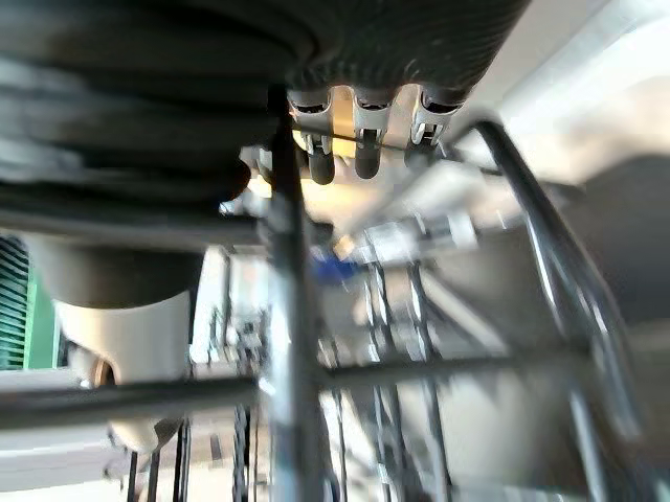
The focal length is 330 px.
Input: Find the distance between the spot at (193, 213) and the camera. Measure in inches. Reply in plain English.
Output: The range from the camera to the spot at (193, 213) is 2.6 in.
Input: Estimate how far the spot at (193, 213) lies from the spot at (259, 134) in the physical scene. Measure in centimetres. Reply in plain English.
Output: Measured point to point, the spot at (259, 134) and the spot at (193, 213) are 2.1 cm apart.
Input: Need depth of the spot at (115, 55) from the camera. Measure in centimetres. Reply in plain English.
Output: The z-distance from the camera to the spot at (115, 55) is 4.6 cm.
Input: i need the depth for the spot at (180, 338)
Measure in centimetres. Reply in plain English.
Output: Along the camera's viewing axis, the spot at (180, 338) is 9.5 cm out.
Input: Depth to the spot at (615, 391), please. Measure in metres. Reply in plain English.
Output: Along the camera's viewing axis, the spot at (615, 391) is 0.119 m out.
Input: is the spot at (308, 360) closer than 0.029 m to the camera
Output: no
